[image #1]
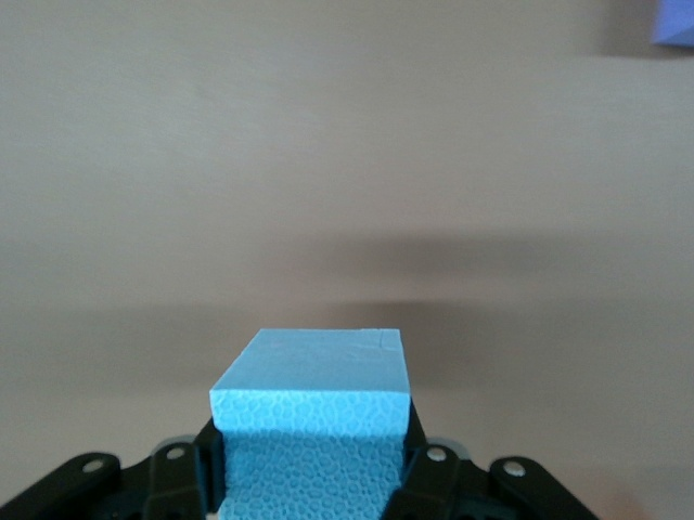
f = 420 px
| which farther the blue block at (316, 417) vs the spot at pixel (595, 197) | The spot at pixel (595, 197) |
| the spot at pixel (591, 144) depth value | 0.292 m |
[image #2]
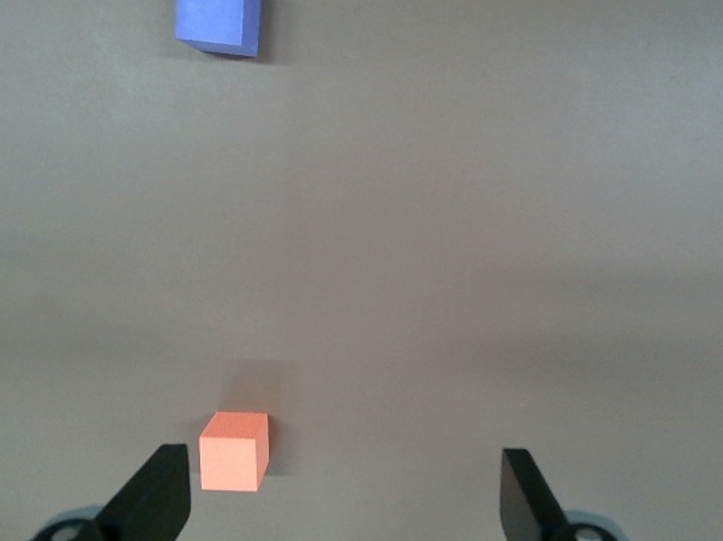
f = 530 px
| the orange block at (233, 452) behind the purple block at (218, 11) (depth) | 0.103 m |
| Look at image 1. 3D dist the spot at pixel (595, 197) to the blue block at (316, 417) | 0.273 m |
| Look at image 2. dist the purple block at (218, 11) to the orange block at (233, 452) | 0.434 m |
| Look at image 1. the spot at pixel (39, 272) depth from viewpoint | 0.299 m |
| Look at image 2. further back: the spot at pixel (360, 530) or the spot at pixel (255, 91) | The spot at pixel (360, 530) |
